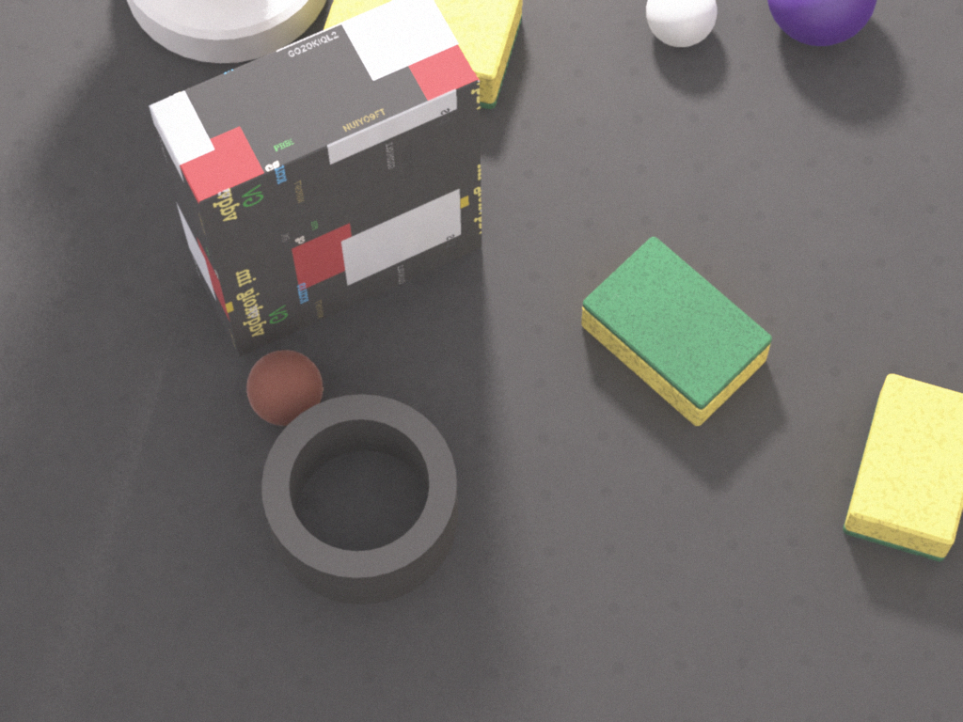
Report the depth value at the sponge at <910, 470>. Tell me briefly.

Close to 4.0 feet.

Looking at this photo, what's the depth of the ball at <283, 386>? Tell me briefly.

About 4.1 feet from the camera.

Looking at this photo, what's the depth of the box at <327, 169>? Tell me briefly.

The camera is 3.8 feet from the box at <327, 169>.

